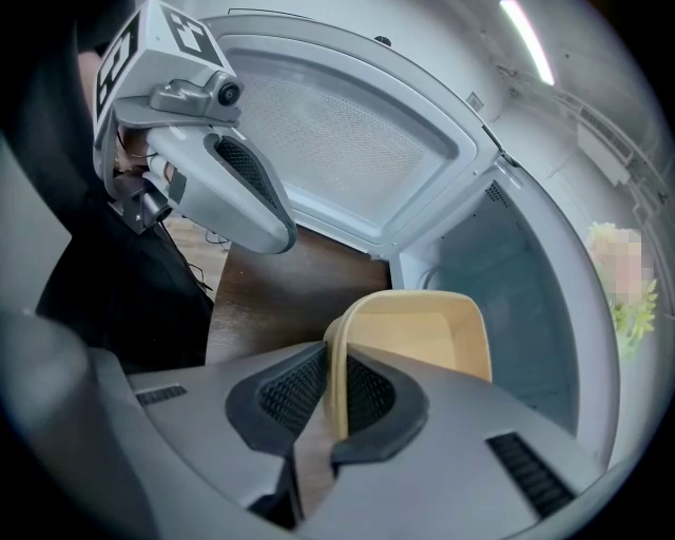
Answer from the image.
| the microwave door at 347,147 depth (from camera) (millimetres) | 153 |
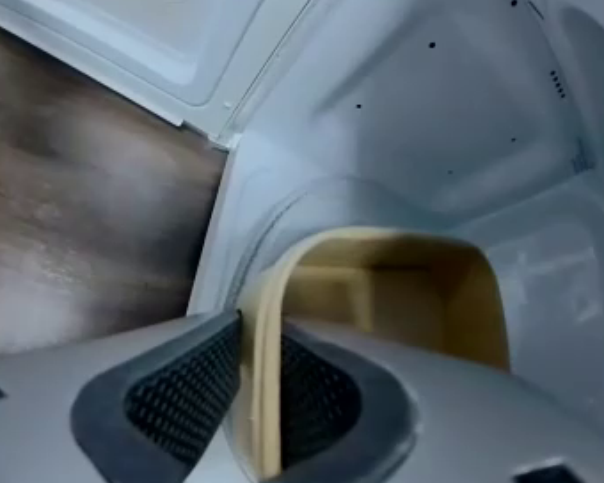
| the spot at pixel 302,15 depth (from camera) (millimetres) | 103 |
